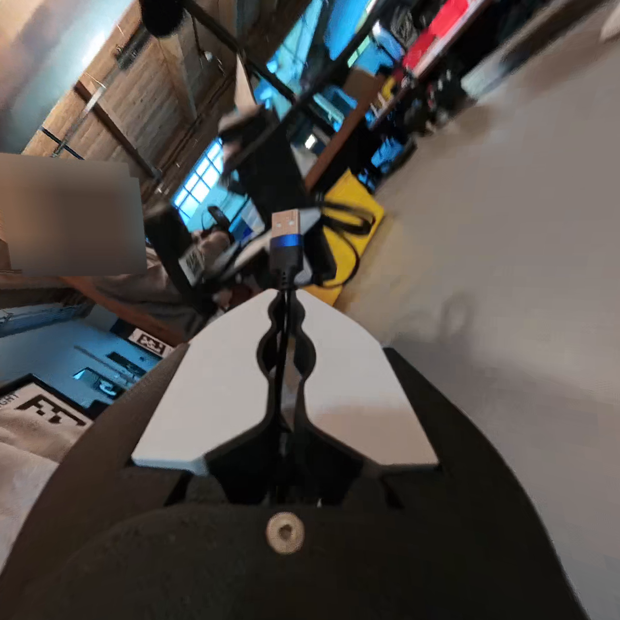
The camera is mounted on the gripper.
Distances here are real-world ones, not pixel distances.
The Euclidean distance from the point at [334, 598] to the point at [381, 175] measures 39in.
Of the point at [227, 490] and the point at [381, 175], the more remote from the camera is the point at [381, 175].
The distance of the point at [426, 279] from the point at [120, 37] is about 180in.
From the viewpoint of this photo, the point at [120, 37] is 128in away.
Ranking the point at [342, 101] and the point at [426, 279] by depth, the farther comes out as the point at [342, 101].
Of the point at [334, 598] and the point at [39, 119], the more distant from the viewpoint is the point at [39, 119].
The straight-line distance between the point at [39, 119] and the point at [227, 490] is 106in.
